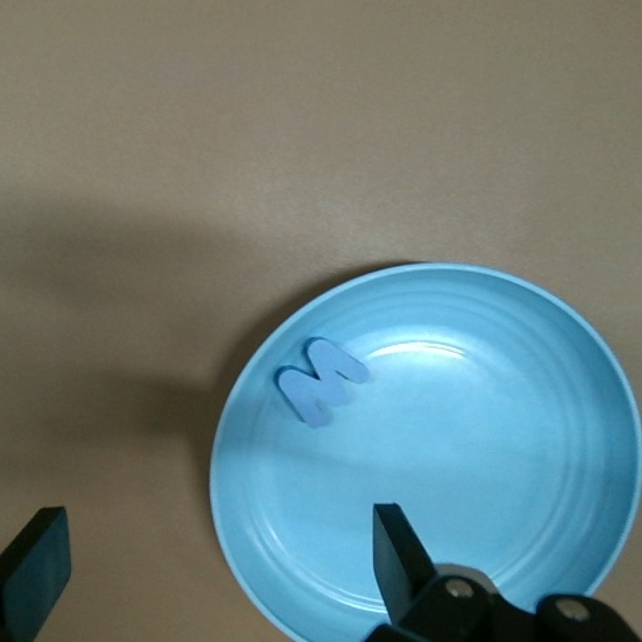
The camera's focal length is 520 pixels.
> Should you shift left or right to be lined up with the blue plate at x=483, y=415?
right
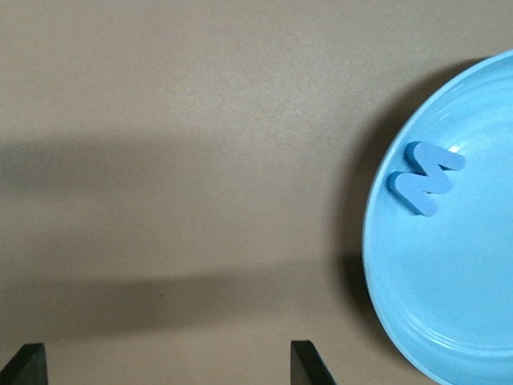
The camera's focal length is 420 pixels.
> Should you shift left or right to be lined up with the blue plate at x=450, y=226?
right
